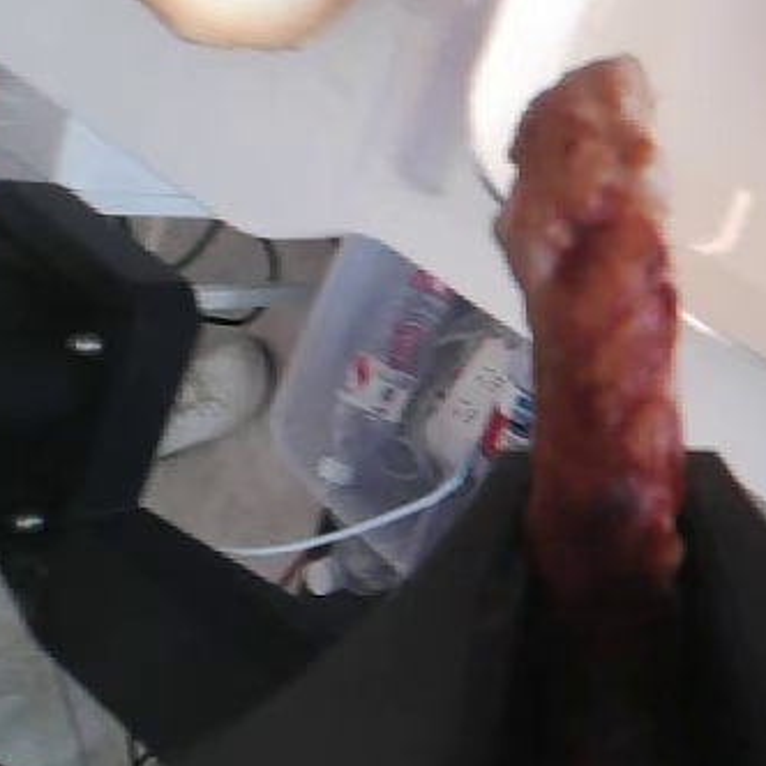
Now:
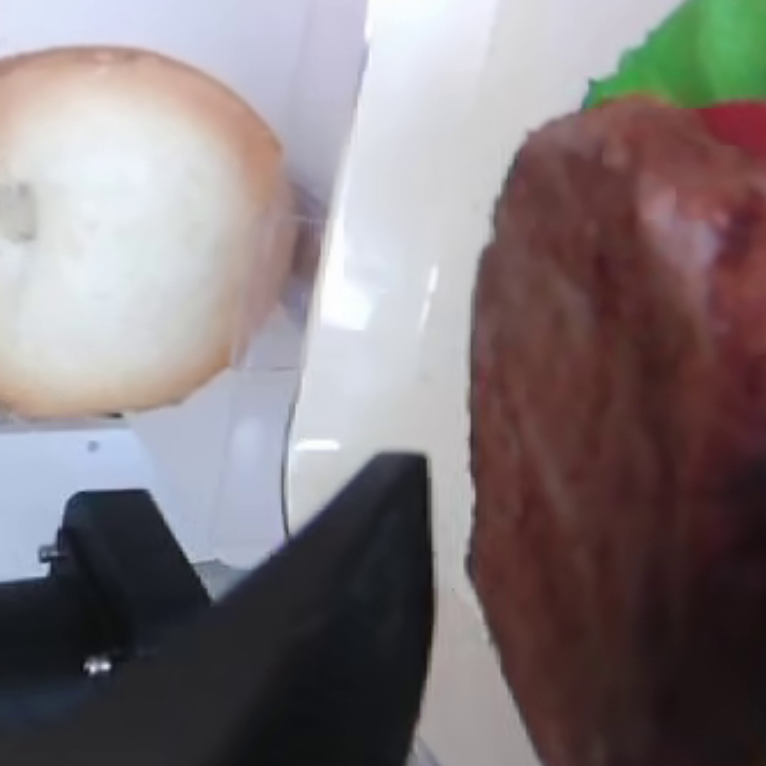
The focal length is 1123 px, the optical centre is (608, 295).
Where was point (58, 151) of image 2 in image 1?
out of view
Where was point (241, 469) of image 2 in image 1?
[294, 136]
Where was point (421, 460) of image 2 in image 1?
on the gripper
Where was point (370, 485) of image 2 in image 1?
on the gripper
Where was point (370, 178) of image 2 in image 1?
out of view
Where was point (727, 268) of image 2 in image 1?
out of view
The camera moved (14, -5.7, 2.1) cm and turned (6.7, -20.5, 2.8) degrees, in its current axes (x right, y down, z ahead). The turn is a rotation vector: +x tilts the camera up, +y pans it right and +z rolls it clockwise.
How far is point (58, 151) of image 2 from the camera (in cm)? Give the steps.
Match in image 1: out of view, so can't triangulate
Depth ≈ 26.2 cm
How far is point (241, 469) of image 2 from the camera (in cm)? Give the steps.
Match in image 1: (294, 136)
Lens distortion: small
Corrected for the turn = (294, 136) rotated by (-6.7, 20.5, -2.8) degrees = (701, 278)
Disparity in x = 701 − 241 = 460 px
Pixels from centre = 701 − 608 = 93 px
Depth = (focal length × move right − pixels from centre × move ahead) ÷ disparity = (1123 × 14 − 93 × 2.1) ÷ 460 = (15722 − 195.3) ÷ 460 = 15526.7 ÷ 460 = 33.8 cm
